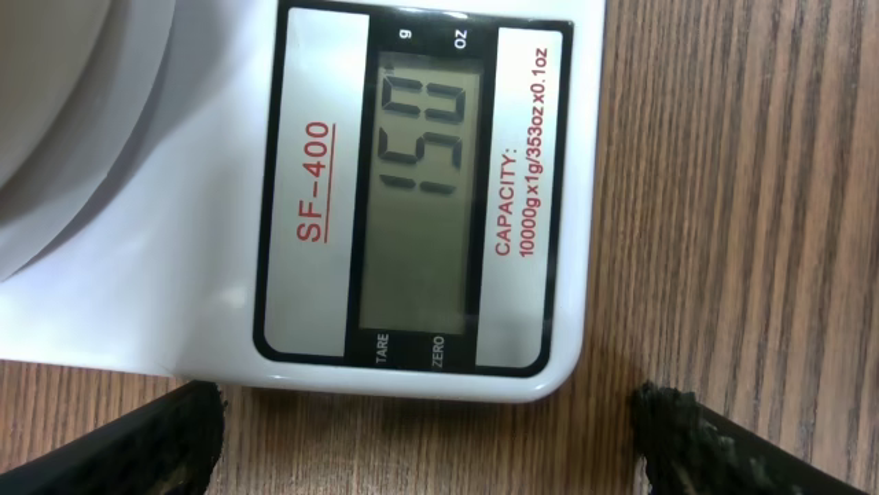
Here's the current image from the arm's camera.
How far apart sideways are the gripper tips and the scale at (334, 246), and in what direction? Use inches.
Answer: left 0.7 in
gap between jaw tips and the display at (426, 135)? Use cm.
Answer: 5.6 cm
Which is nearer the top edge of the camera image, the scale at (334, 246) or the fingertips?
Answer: the scale at (334, 246)
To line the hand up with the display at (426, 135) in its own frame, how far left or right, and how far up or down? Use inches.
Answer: left 0.1 in / up 2.1 in
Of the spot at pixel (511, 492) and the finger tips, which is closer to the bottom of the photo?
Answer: the spot at pixel (511, 492)
